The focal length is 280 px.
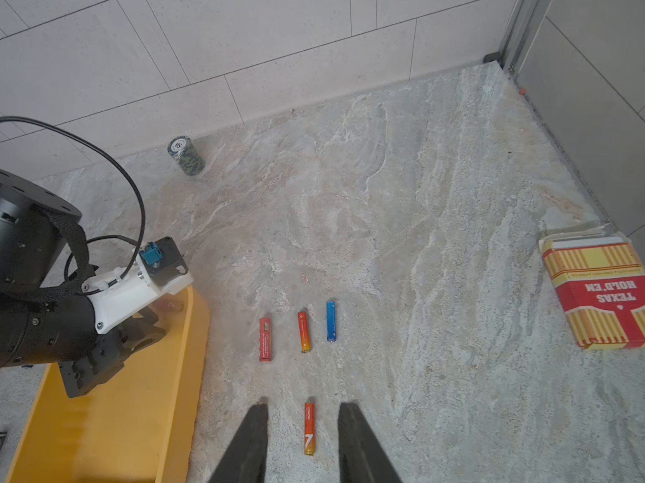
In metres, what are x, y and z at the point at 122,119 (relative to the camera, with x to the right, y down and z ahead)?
(-0.373, -0.211, 0.501)

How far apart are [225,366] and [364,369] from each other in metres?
0.163

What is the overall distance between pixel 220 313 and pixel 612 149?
20.91 inches

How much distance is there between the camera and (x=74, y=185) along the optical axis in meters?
0.527

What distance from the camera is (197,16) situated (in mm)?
409

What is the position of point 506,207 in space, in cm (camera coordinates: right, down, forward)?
(22.6, -3.8, 36.5)

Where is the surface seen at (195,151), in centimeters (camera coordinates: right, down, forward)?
(-21.7, -14.0, 46.4)

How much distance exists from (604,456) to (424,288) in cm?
18.9

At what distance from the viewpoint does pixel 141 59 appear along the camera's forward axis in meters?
0.437

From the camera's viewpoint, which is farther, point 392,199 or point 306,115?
point 306,115

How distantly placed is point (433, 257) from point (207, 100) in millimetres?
454

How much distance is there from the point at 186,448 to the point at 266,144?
0.419 metres

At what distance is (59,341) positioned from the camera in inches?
8.46

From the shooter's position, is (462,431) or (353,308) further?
(353,308)

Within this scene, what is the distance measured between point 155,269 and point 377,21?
463 millimetres

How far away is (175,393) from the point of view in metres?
0.252

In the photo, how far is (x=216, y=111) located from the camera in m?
0.518

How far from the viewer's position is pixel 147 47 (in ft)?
1.399

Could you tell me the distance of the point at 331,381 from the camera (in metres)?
0.299

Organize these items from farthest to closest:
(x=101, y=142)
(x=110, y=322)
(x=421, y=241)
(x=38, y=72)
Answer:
(x=101, y=142), (x=38, y=72), (x=421, y=241), (x=110, y=322)

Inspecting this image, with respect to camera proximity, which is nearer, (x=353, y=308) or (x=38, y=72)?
(x=353, y=308)

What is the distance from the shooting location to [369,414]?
0.280 metres

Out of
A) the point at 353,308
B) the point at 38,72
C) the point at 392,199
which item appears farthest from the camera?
the point at 38,72
